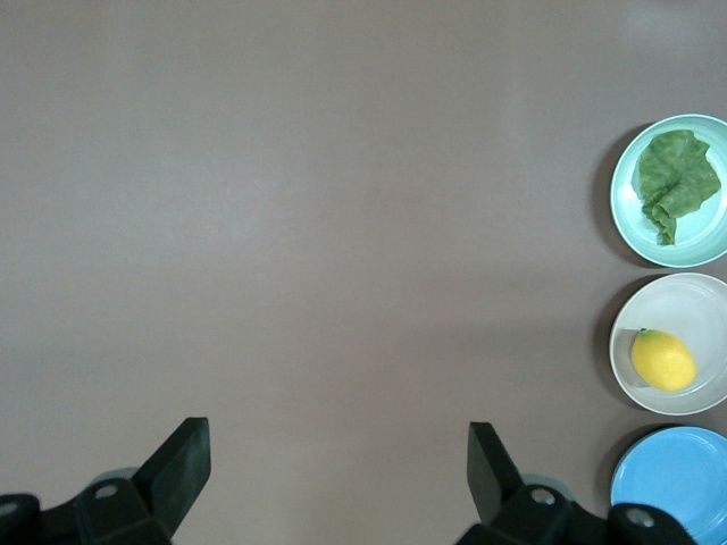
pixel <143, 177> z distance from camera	58.6 centimeters.
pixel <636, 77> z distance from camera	57.9 centimeters.
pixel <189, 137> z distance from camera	58.1 centimeters.
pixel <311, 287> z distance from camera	60.2 centimeters.
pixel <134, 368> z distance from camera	61.3 centimeters.
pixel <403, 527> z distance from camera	64.0 centimeters.
